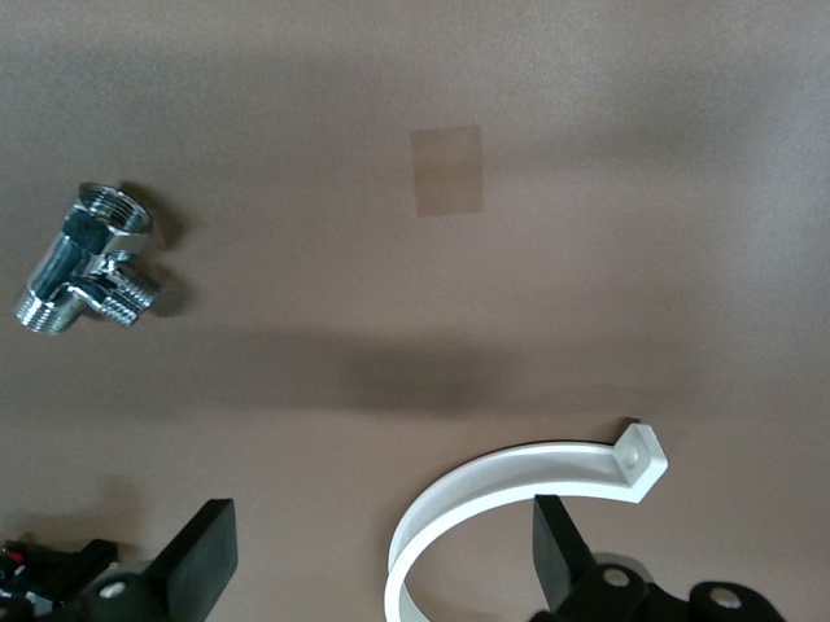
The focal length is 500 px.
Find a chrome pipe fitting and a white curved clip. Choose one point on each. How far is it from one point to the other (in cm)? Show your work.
Chrome pipe fitting: pixel (87, 272), depth ≈ 17.2 cm
White curved clip: pixel (620, 472), depth ≈ 21.4 cm
Gap in the image plane ≈ 21.7 cm
Depth gap = 21.4 - 17.2 = 4.2 cm
Distance = √(gap in the image plane² + depth gap²) = √(21.7² + 4.2²) = 22.1 cm
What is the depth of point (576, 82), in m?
0.163
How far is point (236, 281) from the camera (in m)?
0.193
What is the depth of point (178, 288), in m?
0.195
